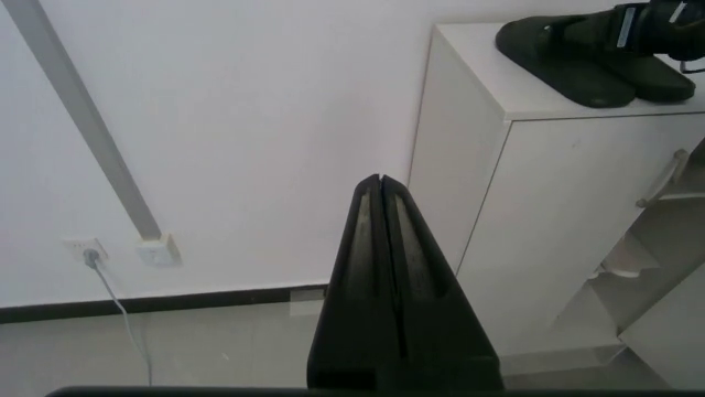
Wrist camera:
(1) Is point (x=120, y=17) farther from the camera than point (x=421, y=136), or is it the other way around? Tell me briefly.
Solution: Seen from the camera, of point (x=120, y=17) and point (x=421, y=136) the further one is point (x=421, y=136).
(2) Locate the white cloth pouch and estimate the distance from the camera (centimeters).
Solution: I don't see any white cloth pouch in this image.
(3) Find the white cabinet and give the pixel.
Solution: (x=552, y=199)
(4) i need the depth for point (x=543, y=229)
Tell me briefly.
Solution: Point (x=543, y=229) sits 50.6 cm from the camera.
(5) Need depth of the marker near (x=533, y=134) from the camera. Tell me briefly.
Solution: There isn't a marker in this view.
